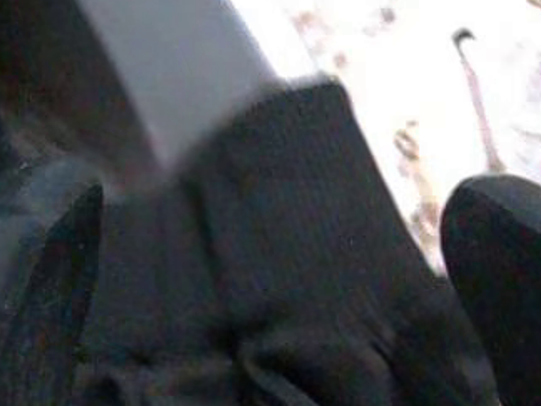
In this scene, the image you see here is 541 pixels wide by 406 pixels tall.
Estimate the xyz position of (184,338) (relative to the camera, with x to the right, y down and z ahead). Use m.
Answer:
(-0.017, 0.026, 0.133)

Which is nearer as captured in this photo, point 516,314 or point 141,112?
point 516,314

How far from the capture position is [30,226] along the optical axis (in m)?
0.073

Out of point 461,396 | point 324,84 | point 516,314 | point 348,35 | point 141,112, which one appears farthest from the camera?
point 348,35

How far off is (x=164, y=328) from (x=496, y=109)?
2.876ft

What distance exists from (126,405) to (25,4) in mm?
123

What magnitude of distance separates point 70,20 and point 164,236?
85 millimetres

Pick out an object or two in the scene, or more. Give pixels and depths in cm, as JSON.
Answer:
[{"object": "black cloth", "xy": [266, 258], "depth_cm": 12.7}]

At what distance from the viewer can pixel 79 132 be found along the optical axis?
0.220 meters

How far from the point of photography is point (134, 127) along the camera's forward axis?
205mm

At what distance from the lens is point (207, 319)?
13.1 cm

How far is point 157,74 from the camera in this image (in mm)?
189

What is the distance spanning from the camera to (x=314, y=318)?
12.0 cm

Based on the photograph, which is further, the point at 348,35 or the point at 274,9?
the point at 348,35

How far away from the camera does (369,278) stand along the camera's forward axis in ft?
0.391

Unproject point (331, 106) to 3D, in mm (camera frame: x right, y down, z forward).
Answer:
(12, -19, 134)

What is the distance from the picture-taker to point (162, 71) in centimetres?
18.7

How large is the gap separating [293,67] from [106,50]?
0.071 metres
